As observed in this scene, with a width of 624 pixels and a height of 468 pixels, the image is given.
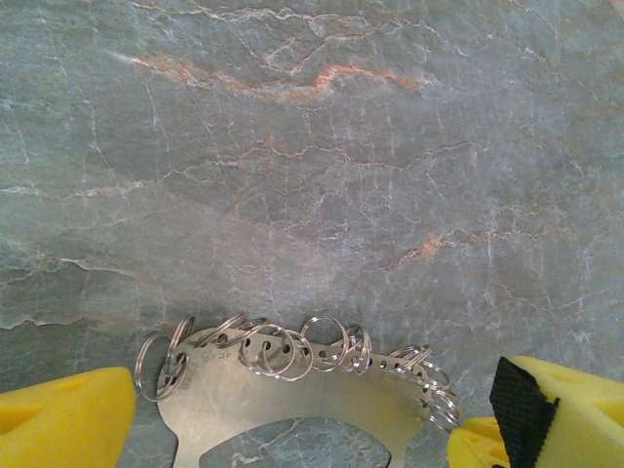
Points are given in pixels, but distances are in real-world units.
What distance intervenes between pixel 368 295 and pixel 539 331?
174mm

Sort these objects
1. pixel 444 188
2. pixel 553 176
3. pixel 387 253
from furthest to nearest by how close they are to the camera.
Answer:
pixel 553 176 > pixel 444 188 > pixel 387 253

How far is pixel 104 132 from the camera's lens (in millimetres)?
140

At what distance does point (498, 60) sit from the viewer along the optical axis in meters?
0.288

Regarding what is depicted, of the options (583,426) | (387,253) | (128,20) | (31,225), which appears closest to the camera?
(583,426)

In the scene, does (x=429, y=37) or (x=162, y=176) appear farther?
(x=429, y=37)

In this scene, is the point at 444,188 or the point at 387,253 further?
the point at 444,188

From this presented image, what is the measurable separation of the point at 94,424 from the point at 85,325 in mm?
65

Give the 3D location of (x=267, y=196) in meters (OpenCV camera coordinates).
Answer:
(-0.018, -0.017, 0.174)

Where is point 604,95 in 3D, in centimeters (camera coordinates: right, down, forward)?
(30.7, -14.4, 39.2)

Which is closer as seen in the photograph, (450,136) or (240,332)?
(240,332)

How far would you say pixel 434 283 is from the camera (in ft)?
0.753

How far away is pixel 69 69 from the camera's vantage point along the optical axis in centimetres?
13.6

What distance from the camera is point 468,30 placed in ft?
0.886

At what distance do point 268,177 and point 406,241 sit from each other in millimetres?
91

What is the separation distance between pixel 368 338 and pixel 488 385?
11.2cm

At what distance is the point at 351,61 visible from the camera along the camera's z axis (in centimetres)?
20.8

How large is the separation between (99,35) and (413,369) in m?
0.214

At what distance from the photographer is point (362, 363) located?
19.5cm

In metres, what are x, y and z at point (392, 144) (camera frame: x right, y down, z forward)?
(0.049, -0.052, 0.220)

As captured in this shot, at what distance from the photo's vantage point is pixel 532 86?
31.3 centimetres

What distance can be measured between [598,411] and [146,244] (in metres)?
0.139

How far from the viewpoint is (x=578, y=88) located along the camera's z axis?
0.360m
